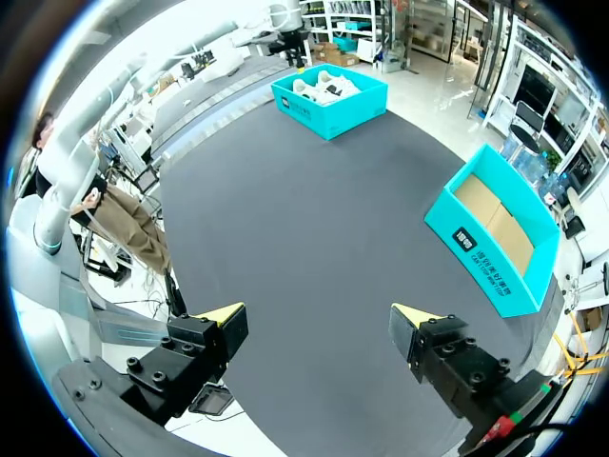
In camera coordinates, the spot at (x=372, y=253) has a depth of 45.1 cm.
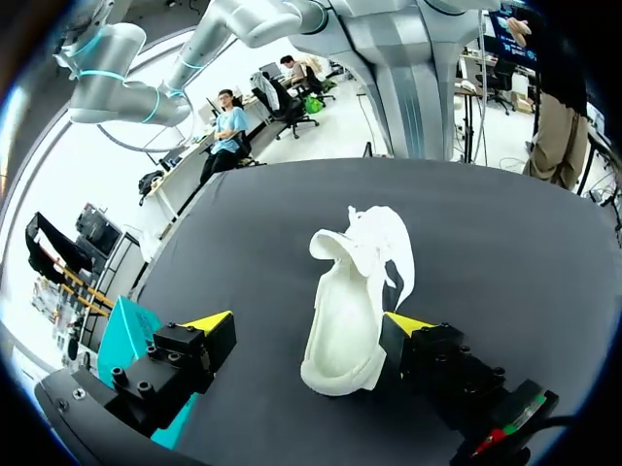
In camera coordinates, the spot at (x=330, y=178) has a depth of 51.0 cm.
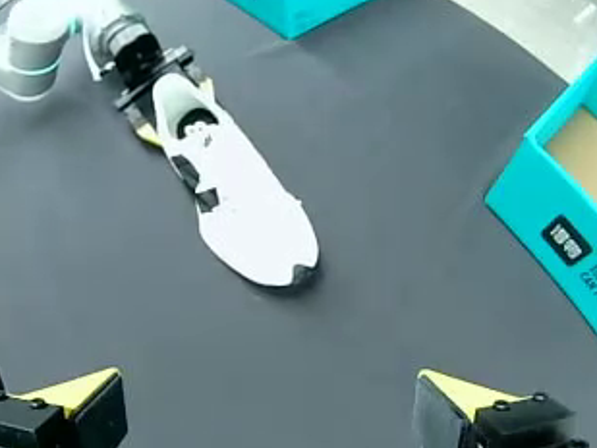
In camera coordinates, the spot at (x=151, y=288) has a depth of 46.7 cm.
